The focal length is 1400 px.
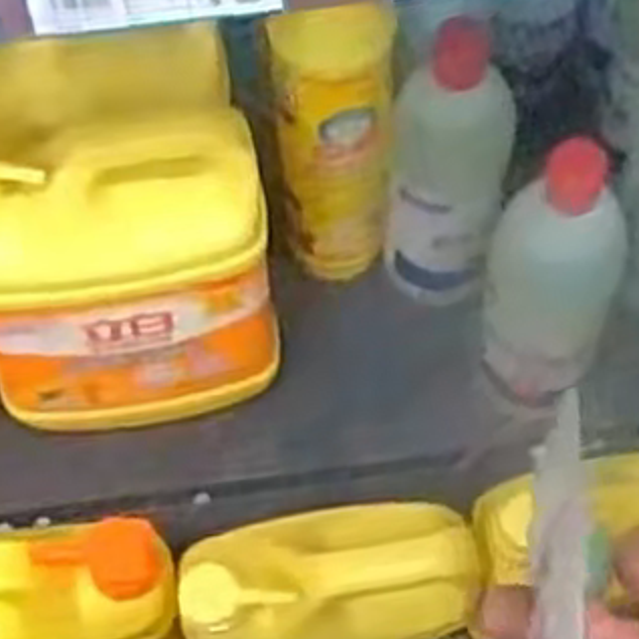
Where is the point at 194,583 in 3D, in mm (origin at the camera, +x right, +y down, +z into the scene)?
(-58, 123, 645)

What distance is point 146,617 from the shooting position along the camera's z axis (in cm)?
67.6

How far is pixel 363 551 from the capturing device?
0.661 meters

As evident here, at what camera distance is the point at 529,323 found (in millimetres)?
696

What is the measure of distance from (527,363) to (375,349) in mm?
125

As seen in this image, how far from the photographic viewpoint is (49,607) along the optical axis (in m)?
0.660

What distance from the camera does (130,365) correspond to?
0.707m

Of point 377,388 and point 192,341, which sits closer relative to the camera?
point 192,341

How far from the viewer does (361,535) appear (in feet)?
2.195

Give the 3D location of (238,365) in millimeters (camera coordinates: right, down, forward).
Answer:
(-41, 24, 724)

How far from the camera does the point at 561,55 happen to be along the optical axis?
803mm

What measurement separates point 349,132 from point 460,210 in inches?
3.08

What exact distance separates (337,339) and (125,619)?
223 mm

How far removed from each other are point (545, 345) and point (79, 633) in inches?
10.61

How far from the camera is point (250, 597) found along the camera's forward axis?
0.645m

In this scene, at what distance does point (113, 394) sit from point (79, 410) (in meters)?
0.021

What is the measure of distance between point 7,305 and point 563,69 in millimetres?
353

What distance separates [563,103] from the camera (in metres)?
0.809

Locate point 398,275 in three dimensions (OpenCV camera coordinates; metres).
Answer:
(0.045, -0.025, 0.792)

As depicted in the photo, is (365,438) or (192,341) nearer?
(192,341)
